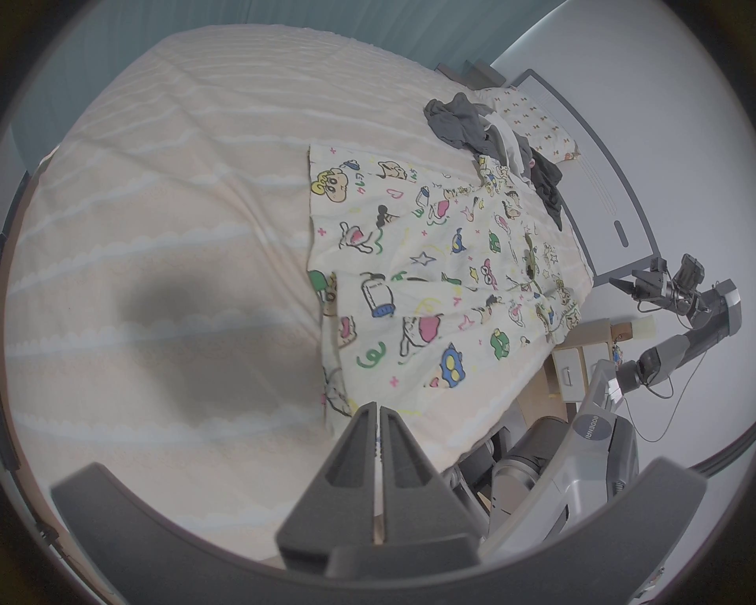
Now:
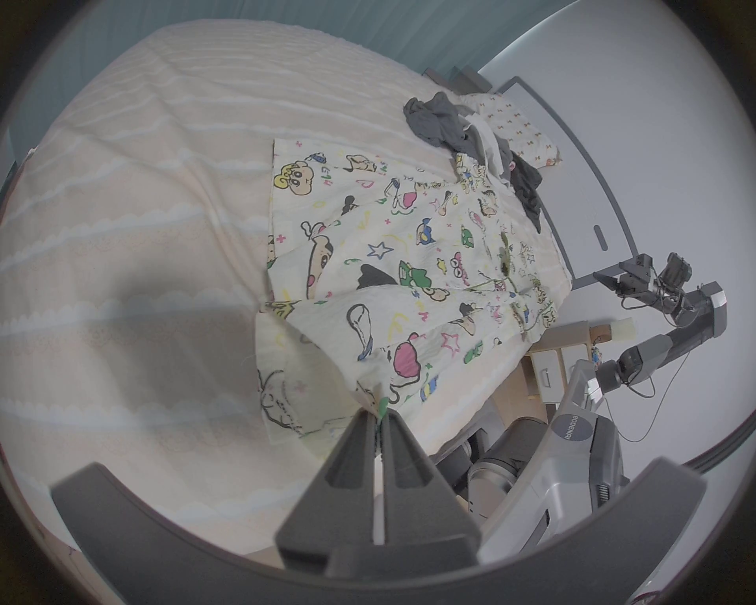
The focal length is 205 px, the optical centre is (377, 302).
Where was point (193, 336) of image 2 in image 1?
[252, 353]
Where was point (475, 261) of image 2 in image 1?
[503, 266]
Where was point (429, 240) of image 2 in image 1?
[460, 248]
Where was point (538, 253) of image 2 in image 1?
[560, 252]
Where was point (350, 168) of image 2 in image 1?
[382, 174]
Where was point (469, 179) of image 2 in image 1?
[493, 182]
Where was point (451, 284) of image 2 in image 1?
[482, 291]
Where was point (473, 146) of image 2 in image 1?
[494, 146]
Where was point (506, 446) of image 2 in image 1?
[529, 445]
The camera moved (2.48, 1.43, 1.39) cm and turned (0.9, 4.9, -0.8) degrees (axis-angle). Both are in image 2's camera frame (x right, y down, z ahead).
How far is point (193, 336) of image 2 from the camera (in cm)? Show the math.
In image 1: (252, 353)
Lens distortion: too large to triangulate
Depth by eye ≈ 11.3 cm
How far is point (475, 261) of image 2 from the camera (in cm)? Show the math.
In image 1: (503, 266)
Lens distortion: too large to triangulate
Depth by eye ≈ 31.7 cm
